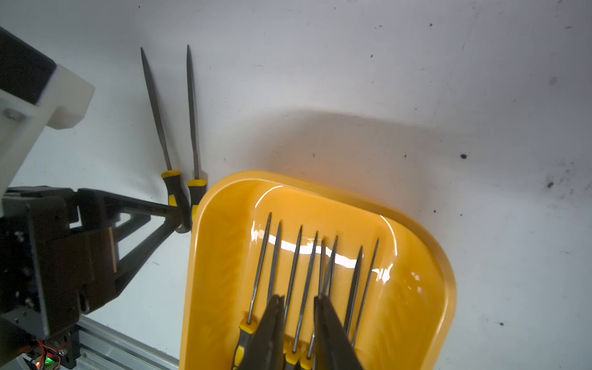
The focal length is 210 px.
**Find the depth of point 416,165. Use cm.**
It's about 16.9cm away.

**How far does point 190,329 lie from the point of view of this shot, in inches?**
6.7in.

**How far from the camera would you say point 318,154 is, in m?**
0.186m.

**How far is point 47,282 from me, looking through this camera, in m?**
Around 0.102m.

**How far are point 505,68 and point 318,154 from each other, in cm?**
Roughly 13.8cm in a straight line.

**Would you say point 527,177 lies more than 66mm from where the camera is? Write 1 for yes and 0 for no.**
1

